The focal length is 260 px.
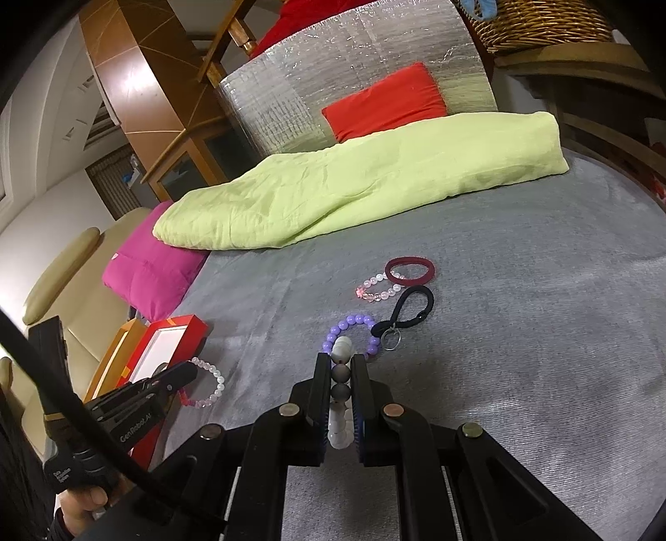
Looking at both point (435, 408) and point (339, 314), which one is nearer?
point (435, 408)

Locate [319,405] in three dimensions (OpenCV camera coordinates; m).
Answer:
(-0.006, 0.037, 0.078)

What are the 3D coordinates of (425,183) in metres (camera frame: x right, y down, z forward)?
(0.130, -0.160, 0.335)

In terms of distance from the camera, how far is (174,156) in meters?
0.799

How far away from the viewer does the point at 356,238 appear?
0.370m

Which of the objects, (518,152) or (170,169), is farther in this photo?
(170,169)

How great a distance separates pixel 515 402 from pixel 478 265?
0.468 ft

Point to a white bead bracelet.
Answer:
[342, 354]

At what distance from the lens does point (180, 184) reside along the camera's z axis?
36.00 inches

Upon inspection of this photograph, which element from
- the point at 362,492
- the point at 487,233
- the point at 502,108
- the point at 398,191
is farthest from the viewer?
the point at 502,108

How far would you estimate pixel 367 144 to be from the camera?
44.0 centimetres

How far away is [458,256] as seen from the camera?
24.7 centimetres

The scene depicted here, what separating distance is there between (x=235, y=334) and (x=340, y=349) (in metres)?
0.259

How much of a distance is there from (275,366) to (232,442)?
197 millimetres

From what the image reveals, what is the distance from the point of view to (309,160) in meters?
0.579

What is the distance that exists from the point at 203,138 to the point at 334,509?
1142 mm

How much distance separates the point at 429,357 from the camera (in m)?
0.184

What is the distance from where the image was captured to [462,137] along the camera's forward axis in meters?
0.307
